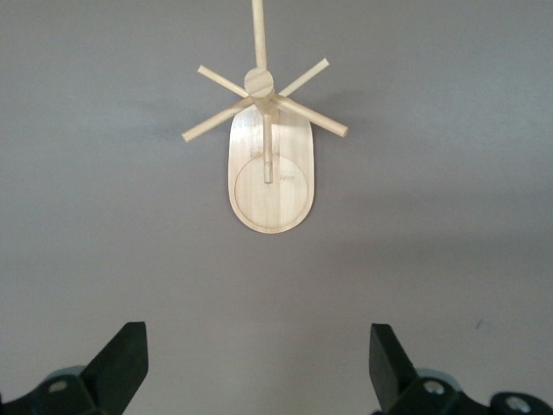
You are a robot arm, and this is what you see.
The rack seen at (270, 165) appears at a camera distance of 43.9cm.
The spot at (321, 84) appears at a camera distance of 59.5cm.
The spot at (174, 114) appears at a camera distance of 60.6cm.
The spot at (436, 164) appears at a camera distance of 60.9cm.
The spot at (190, 313) appears at a camera distance of 65.3cm.
The spot at (200, 59) appears at a camera distance of 59.4cm.
Relative to the camera, the spot at (485, 168) sits at a depth of 60.8cm.
The actual distance between the spot at (485, 168) and the rack seen at (270, 165) is close to 38.7cm.
